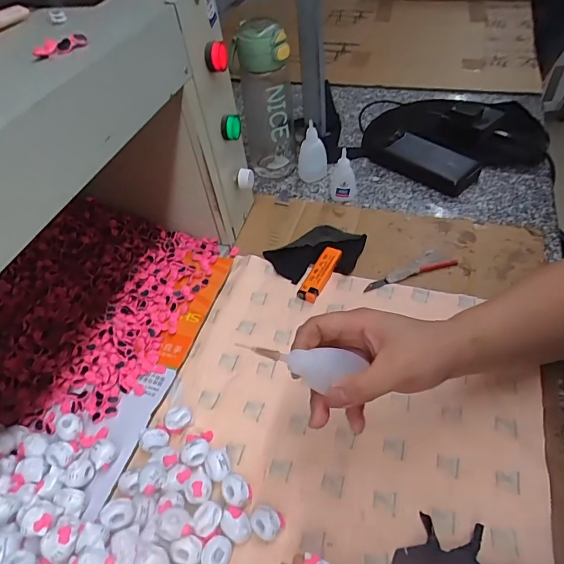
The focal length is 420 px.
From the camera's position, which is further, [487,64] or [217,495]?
[487,64]

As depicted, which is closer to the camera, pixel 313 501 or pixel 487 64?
pixel 313 501

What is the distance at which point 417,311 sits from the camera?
46.1 centimetres

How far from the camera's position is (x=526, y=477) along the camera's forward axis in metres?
0.342

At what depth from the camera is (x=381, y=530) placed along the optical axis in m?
0.327

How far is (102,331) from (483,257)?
44.2 centimetres

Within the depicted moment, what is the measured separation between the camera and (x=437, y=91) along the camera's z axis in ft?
2.408

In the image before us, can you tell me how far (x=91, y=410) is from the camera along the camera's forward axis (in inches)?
15.60

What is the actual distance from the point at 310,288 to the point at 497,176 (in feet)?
1.123

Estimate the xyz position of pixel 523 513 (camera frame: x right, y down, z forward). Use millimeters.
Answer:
(186, 178, 324)

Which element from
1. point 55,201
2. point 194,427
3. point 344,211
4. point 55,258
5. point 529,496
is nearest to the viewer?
point 55,201

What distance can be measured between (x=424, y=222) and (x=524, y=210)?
0.131 meters

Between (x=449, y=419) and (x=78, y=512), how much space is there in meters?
0.319

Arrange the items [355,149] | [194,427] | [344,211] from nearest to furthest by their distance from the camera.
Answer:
1. [194,427]
2. [344,211]
3. [355,149]

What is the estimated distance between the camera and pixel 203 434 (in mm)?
389

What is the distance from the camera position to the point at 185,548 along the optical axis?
0.312 m

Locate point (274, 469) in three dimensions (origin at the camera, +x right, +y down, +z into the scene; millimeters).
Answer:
(-6, 163, 365)

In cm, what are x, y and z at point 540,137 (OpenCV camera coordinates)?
(38.8, -21.7, 63.2)

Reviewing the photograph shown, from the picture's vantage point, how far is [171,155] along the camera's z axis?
50.6 centimetres

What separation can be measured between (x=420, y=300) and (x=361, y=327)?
197mm

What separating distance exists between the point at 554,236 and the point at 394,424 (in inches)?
12.73

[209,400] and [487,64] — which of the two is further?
[487,64]

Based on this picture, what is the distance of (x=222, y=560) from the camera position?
1.015 feet
